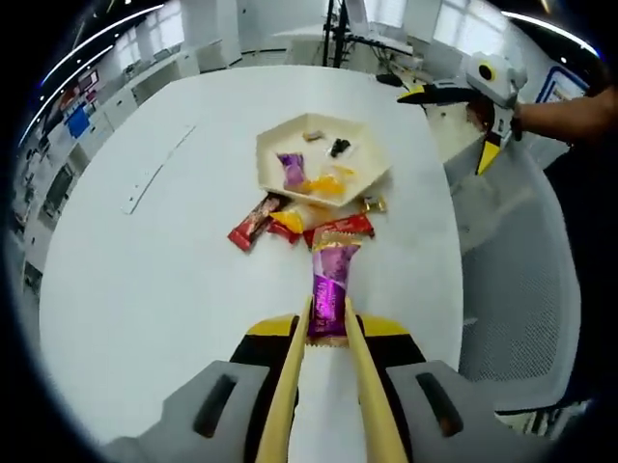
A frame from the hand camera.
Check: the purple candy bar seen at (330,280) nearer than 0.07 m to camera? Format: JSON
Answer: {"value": false}
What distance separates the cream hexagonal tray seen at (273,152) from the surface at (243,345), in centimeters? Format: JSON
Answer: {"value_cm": 31.5}
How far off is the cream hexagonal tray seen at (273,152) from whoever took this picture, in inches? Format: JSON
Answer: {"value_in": 12.8}
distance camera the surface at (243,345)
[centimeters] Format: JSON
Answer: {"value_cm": 7.3}
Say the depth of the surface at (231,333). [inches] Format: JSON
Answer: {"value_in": 7.7}
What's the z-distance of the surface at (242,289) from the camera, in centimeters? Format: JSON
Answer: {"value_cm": 22.2}
